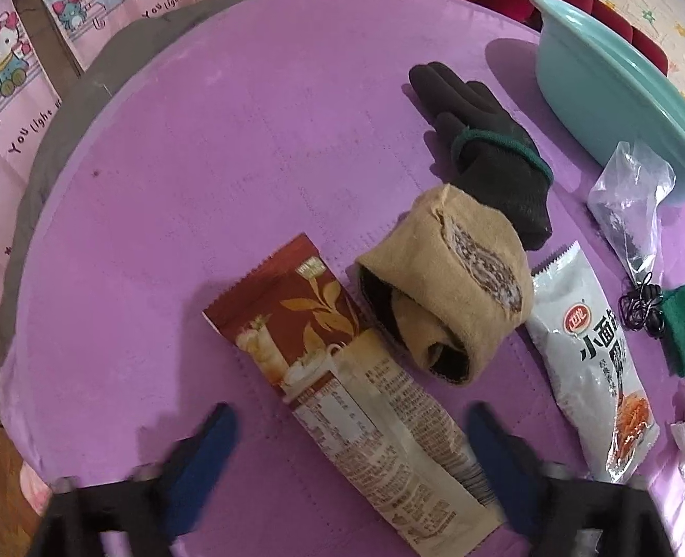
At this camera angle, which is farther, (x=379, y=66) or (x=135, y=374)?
(x=379, y=66)

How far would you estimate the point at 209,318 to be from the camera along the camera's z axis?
0.410ft

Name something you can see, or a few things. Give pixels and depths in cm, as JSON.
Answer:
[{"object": "long red-and-cream snack sachet", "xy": [349, 402], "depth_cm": 10.9}]

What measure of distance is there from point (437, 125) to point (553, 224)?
0.09 metres

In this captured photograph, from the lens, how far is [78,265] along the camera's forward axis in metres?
0.14

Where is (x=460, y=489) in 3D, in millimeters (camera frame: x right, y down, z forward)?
(51, 88, 107)

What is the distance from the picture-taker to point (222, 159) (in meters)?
0.17

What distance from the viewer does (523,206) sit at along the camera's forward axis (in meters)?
0.12

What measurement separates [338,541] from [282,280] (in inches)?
4.57

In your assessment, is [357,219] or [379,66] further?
[379,66]

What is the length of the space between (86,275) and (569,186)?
12.46 inches

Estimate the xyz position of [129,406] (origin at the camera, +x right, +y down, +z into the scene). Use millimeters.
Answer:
(-101, 57, 117)

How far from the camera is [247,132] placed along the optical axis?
0.570ft

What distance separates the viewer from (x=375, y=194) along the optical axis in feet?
0.53

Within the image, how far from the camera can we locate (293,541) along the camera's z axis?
0.10 m

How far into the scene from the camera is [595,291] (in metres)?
0.13

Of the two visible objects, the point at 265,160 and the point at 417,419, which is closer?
the point at 417,419

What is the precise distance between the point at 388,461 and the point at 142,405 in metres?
0.11
